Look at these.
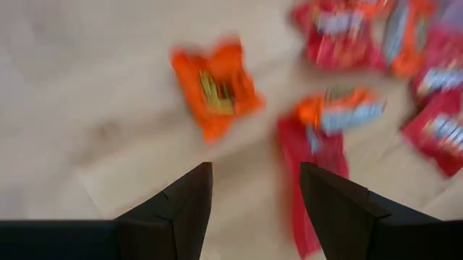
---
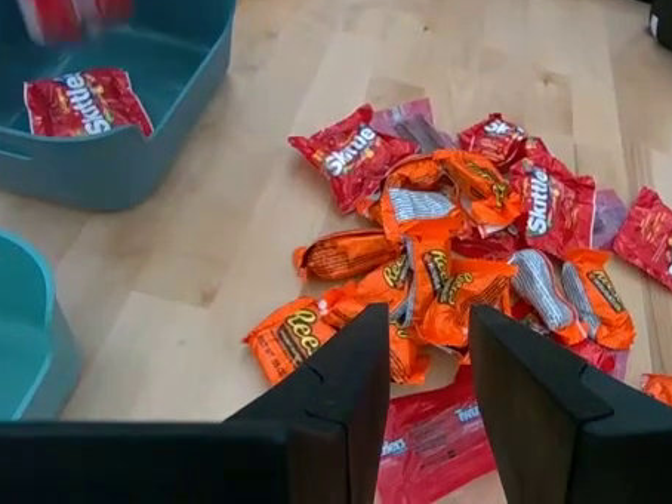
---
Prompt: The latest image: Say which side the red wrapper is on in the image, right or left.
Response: left

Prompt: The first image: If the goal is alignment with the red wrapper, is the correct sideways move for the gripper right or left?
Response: right

